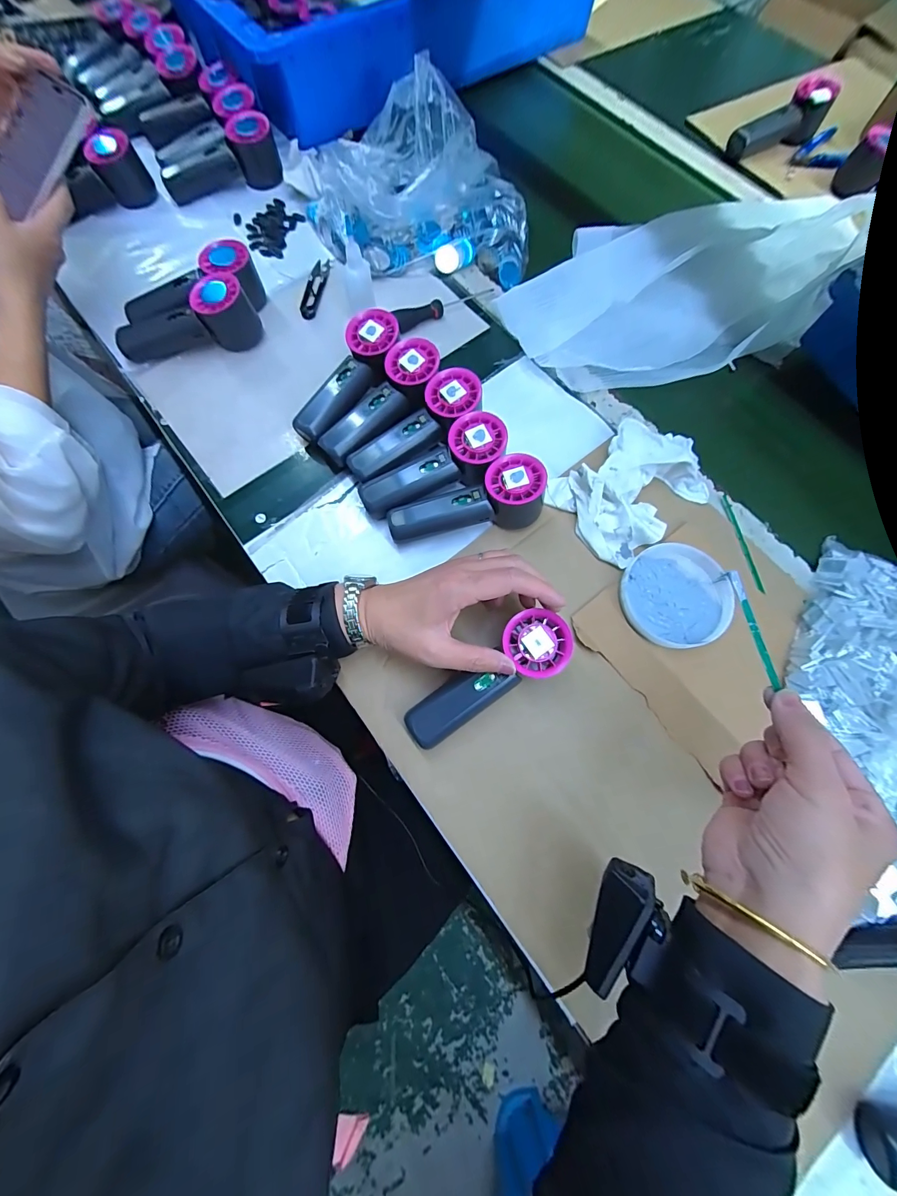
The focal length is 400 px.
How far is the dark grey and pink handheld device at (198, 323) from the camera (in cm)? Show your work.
Edge pixels: (115, 338), (259, 316)
True size: about 16.7 cm
Apparent size = sqrt((259 - 115)^2 + (338 - 316)^2) = 146 px
Distance = focal length * true size / apparent size = 400 * 16.7 / 146 = 45.8 cm
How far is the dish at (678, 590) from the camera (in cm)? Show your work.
Edge pixels: (619, 595), (736, 595)
True size: about 11.4 cm
Apparent size = 736 - 619 = 117 px
Distance = focal length * true size / apparent size = 400 * 11.4 / 117 = 39.0 cm
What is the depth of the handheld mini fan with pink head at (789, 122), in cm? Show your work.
Edge pixels: (734, 163), (840, 81)
True size: about 20.0 cm
Apparent size = sqrt((840 - 734)^2 + (163 - 81)^2) = 134 px
Distance = focal length * true size / apparent size = 400 * 20.0 / 134 = 59.7 cm
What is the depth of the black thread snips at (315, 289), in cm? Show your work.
Edge pixels: (328, 258), (306, 320)
True size: about 8.4 cm
Apparent size = sqrt((328 - 306)^2 + (320 - 258)^2) = 66 px
Distance = focal length * true size / apparent size = 400 * 8.4 / 66 = 50.9 cm
